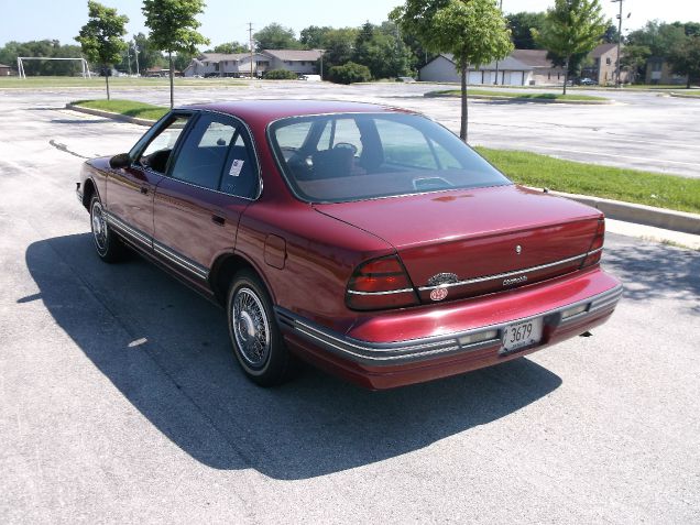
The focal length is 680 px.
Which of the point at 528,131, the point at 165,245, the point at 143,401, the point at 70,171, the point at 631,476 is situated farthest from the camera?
the point at 528,131

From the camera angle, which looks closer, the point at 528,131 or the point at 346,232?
the point at 346,232

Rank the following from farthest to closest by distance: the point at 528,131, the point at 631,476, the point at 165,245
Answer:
the point at 528,131 > the point at 165,245 > the point at 631,476

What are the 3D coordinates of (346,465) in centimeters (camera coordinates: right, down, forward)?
(-2, 97, 323)

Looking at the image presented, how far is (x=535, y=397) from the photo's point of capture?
12.8 ft

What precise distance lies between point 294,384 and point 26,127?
2108cm

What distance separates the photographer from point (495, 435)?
3483 mm

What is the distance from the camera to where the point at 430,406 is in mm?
3782

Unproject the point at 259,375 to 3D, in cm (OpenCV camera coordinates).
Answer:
(-53, 66, 395)

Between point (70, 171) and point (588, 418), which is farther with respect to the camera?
point (70, 171)

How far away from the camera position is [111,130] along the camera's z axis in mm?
20387

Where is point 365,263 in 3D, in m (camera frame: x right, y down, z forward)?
(0.07, 0.01, 3.13)

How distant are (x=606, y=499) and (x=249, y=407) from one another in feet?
6.18

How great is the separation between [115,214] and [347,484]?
383 cm

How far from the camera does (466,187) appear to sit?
13.3ft

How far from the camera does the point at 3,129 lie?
2119 cm

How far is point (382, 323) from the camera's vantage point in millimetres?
3162

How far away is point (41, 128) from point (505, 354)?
21.3 metres

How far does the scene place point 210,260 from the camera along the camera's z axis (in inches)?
167

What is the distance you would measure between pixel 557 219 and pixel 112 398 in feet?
8.86

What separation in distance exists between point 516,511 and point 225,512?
1242mm

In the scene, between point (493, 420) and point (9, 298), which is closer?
point (493, 420)

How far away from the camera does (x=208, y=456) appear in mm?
3288
